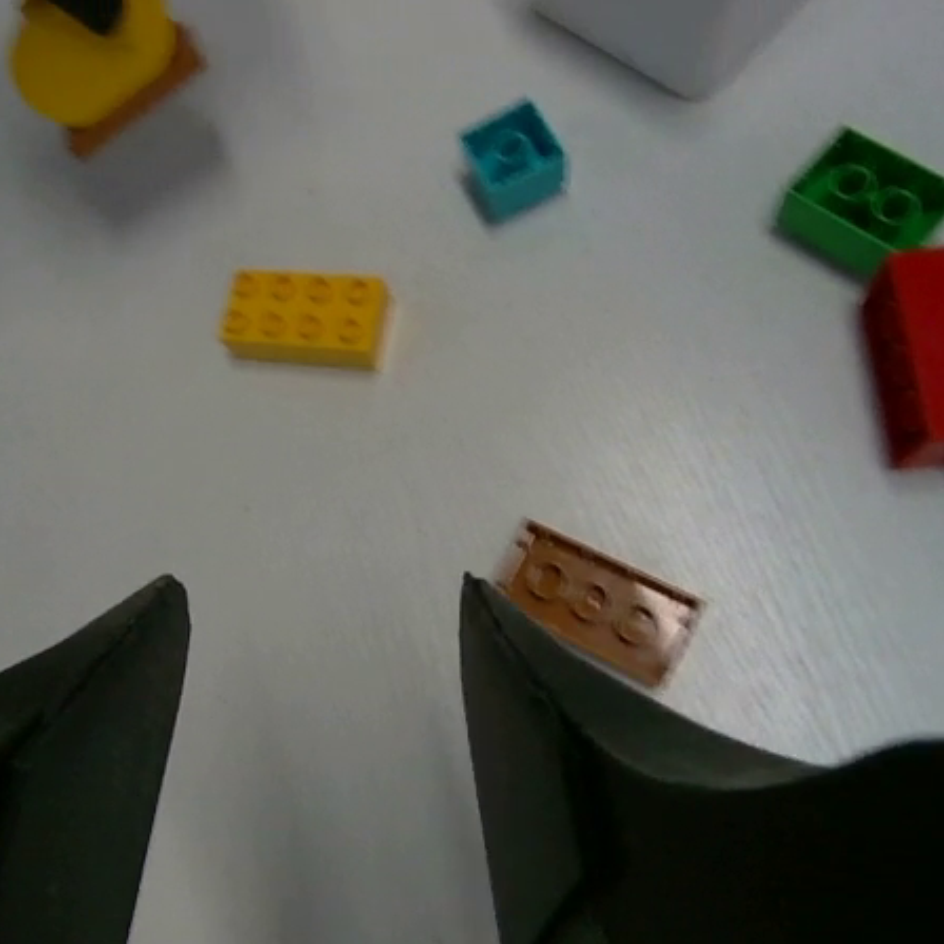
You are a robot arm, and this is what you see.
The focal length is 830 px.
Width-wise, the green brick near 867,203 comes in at 4.5 centimetres.
